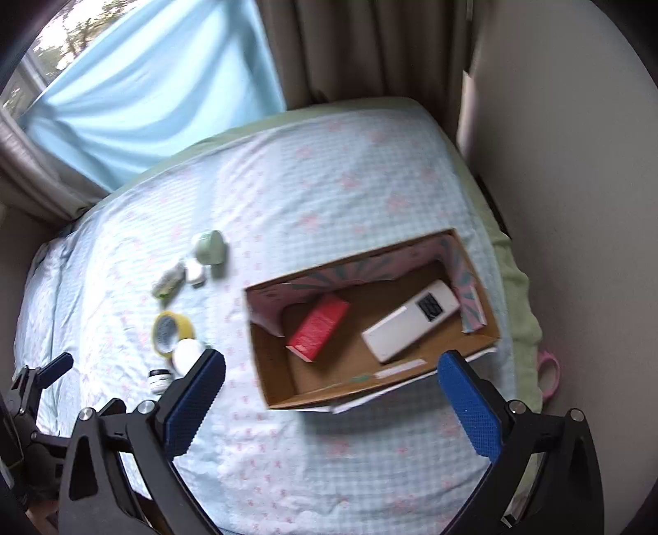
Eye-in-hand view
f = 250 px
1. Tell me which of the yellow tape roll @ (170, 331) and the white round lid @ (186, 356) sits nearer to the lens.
The white round lid
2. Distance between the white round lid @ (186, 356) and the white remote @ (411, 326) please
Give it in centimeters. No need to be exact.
Around 39 centimeters
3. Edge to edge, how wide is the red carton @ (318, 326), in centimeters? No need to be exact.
Around 5 centimeters
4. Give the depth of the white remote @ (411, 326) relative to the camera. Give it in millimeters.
Around 371 millimeters
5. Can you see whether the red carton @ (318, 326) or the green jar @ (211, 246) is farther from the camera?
The green jar
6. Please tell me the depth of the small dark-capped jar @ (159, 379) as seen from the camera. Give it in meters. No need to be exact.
Around 0.39 meters
